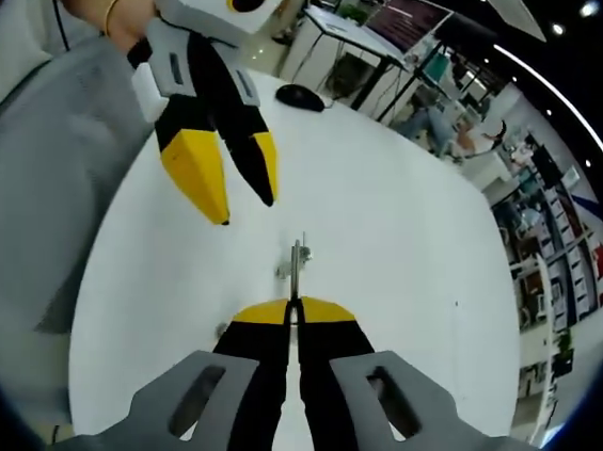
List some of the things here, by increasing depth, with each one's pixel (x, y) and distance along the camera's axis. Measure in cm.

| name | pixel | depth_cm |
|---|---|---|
| white desk | [397, 238] | 35.2 |
| black computer mouse | [291, 95] | 42.9 |
| white desk | [387, 52] | 48.4 |
| green potted plant | [352, 12] | 220.1 |

